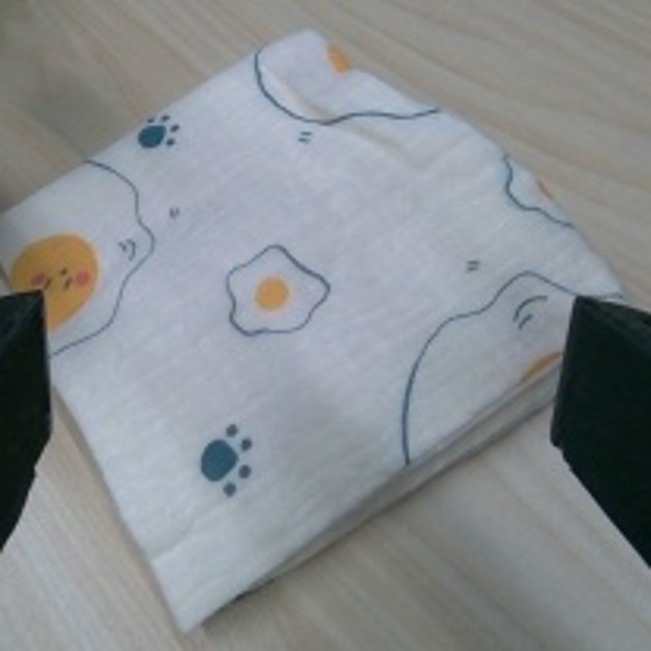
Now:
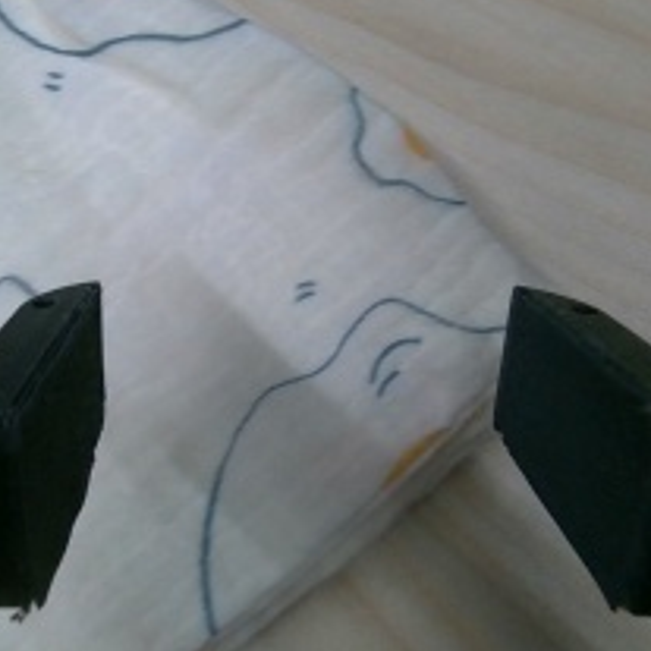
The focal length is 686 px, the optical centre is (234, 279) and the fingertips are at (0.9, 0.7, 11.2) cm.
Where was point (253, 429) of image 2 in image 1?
[438, 341]
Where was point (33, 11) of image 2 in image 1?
[290, 95]
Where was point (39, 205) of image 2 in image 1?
[295, 207]
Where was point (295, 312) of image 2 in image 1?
[466, 277]
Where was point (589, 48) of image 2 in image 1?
out of view
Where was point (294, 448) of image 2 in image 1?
[465, 353]
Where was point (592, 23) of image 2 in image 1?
out of view
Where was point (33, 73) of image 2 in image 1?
[290, 131]
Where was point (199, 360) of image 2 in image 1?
[403, 301]
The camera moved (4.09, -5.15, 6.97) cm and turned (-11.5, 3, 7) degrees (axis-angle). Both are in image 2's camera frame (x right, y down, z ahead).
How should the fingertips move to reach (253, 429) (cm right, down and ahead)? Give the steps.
Same point in image 1: (438, 341)
Lens distortion: small
Corrected for the turn = (438, 341) rotated by (11.5, -3, -7) degrees = (398, 180)
Parallax in y = 180 - 429 = -249 px
Pixels from centre = 180 - 279 = -99 px
Depth = (focal length × move down - pixels from centre × move ahead) / parallax = (686 × (-5.15) - (-99) × 6.97) / (-249) = (-3532.9 - (-690.03)) / (-249) = -2842.87 / (-249) = 11.4 cm
Right of the camera = (x - centre x) × depth / focal length = (253 - 234) × 11.4 / 686 = 0.3 cm
Down from the camera = (y - centre y) × depth / focal length = (429 - 279) × 11.4 / 686 = 2.5 cm
Offset = (right, down, depth) - fingertips = (0.3, 2.5, 11.4) - (0.9, 0.7, 11.2) = (-0.6, 1.8, 0.2) cm
Would closing now pinch that exact spot? no
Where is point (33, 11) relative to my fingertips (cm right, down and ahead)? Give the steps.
Same point in image 1: (290, 95)
Lens distortion: small
Corrected for the turn = (290, 95) rotated by (11.5, -3, -7) degrees = (224, -66)
Parallax in x = 224 - 33 = 191 px
Pixels from centre = 224 - 234 = -10 px
Depth = (focal length × move right - pixels from centre × move ahead) / parallax = (686 × 4.09 - (-10) × 6.97) / 191 = (2805.74 - (-69.7)) / 191 = 2875.44 / 191 = 15.1 cm
Right of the camera = (x - centre x) × depth / focal length = (33 - 234) × 15.1 / 686 = -4.4 cm
Down from the camera = (y - centre y) × depth / focal length = (11 - 279) × 15.1 / 686 = -5.9 cm
Offset = (right, down, depth) - fingertips = (-4.4, -5.9, 15.1) - (0.9, 0.7, 11.2) = (-5.3, -6.6, 3.9) cm
Would closing now pinch that exact spot? no
